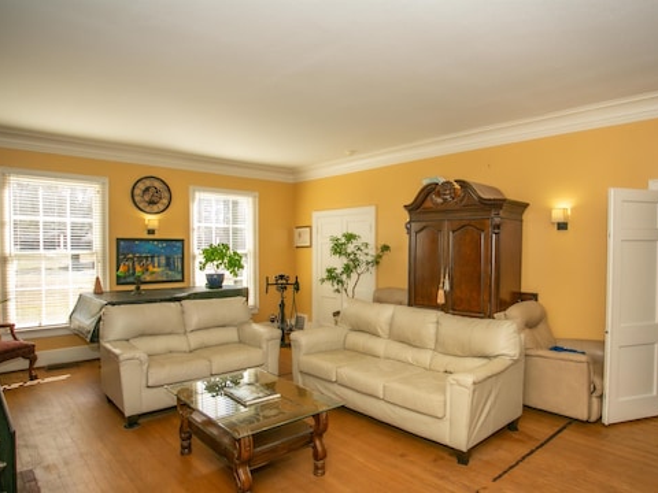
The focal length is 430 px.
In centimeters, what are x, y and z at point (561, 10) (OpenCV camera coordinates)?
(135, -137, 236)

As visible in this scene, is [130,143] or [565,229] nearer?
[565,229]

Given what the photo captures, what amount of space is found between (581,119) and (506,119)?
0.74 metres

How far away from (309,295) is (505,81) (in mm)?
5031

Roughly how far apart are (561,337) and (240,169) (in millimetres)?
5426

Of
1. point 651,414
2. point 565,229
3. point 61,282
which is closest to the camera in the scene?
point 651,414

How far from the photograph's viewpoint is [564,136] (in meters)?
4.30

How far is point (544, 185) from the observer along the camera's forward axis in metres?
4.45

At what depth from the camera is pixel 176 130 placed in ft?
17.3

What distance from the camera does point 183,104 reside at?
14.2ft

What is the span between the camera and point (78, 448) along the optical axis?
343 centimetres

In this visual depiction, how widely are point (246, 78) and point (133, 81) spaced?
0.95m

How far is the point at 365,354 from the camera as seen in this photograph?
4323 mm

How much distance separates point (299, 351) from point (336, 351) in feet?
1.30

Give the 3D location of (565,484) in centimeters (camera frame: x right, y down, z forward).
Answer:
(154, 155, 264)

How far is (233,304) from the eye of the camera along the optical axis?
504 cm

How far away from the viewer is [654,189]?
366 centimetres

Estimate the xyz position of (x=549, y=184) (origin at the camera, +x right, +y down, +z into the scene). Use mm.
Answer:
(2385, -675, 4418)

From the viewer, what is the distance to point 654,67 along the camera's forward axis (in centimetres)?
306

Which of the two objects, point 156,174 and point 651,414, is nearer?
point 651,414

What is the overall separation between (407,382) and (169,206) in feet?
15.7

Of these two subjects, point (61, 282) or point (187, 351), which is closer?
point (187, 351)

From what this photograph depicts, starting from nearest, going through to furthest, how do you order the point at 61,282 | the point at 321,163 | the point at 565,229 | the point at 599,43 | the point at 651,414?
1. the point at 599,43
2. the point at 651,414
3. the point at 565,229
4. the point at 61,282
5. the point at 321,163
